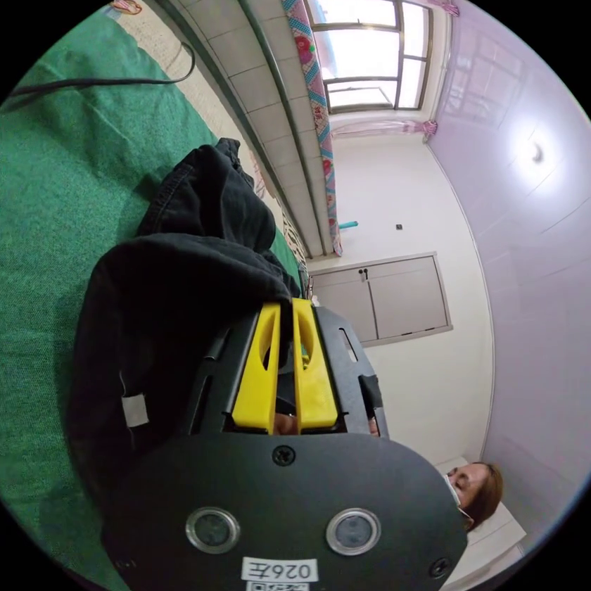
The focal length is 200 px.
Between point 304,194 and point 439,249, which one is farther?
point 439,249

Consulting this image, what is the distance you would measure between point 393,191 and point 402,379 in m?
2.924

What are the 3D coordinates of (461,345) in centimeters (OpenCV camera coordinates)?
(243.9, 69.1, 225.0)

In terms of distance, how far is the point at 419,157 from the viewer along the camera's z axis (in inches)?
110.38

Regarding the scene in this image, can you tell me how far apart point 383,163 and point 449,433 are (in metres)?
4.544

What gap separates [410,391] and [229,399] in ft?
9.924

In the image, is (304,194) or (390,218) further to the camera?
(390,218)

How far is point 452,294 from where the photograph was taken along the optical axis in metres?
2.456

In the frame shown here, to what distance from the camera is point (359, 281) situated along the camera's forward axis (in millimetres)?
2783

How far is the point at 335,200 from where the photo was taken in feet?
5.410

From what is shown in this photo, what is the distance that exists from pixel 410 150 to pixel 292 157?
340.2 cm

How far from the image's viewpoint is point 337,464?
42 mm

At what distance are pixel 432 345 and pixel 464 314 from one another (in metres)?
0.768

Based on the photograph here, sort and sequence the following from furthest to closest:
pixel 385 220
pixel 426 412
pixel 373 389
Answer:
pixel 385 220 > pixel 426 412 > pixel 373 389

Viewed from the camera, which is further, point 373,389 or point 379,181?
point 379,181

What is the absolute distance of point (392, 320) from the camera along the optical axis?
2588 millimetres

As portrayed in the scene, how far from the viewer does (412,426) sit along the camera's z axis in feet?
6.991

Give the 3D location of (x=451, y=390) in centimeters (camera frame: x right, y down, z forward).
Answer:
(226.4, 132.6, 212.7)

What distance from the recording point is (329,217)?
6.342ft

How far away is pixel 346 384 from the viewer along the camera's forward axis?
0.072m

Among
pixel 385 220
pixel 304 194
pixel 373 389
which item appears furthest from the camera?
pixel 385 220

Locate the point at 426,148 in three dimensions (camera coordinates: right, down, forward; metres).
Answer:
(2.608, -2.951, 2.794)

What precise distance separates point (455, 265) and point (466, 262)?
0.829ft
